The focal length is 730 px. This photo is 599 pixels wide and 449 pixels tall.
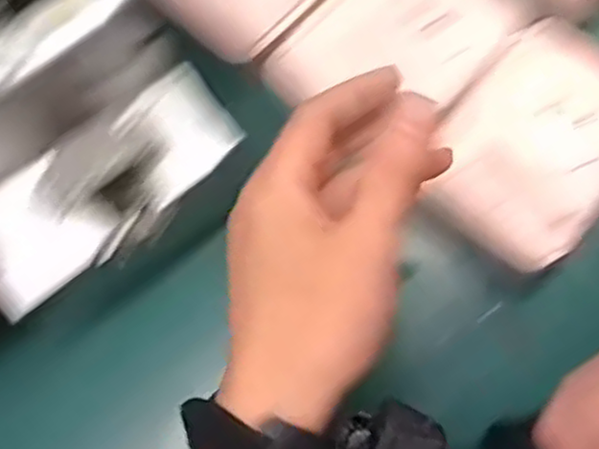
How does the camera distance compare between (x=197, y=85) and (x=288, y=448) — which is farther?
(x=197, y=85)

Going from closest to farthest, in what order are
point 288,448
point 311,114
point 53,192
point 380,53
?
point 288,448, point 311,114, point 53,192, point 380,53

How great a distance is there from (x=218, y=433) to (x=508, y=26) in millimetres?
285

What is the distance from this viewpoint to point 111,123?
1.209ft

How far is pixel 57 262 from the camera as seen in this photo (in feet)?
1.180

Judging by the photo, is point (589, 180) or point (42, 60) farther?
point (589, 180)

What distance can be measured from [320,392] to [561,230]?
196 mm

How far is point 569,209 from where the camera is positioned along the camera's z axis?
1.274ft

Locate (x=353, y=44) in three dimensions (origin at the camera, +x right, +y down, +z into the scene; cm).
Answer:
(3.2, -10.4, 42.2)

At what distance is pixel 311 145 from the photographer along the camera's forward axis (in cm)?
28.6

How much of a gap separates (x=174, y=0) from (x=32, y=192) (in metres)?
0.158

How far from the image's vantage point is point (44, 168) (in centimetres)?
35.9

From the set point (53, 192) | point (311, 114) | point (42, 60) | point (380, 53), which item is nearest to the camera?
point (311, 114)

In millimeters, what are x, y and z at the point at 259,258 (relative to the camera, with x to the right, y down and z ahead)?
(-14, 13, 271)

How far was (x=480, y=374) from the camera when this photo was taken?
48.8cm

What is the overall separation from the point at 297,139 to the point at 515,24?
202 millimetres

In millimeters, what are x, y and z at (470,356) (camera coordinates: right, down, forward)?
(118, 92, 490)

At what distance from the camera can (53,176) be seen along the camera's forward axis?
0.360m

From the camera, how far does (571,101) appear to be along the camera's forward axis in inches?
15.58

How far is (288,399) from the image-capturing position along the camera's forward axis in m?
0.257

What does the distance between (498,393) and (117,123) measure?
0.304 meters

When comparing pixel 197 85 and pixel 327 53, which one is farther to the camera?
pixel 327 53
